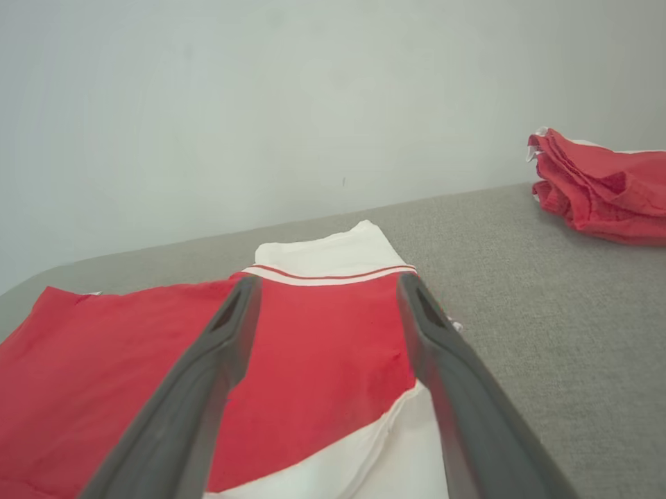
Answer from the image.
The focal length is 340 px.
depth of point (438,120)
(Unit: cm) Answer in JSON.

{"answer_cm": 53.5}

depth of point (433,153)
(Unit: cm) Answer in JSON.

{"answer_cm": 55.7}

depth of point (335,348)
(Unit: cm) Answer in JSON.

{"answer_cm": 21.9}

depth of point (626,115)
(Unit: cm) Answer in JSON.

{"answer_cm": 48.8}

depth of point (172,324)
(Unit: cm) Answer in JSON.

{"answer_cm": 29.3}

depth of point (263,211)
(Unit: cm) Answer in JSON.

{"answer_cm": 64.8}

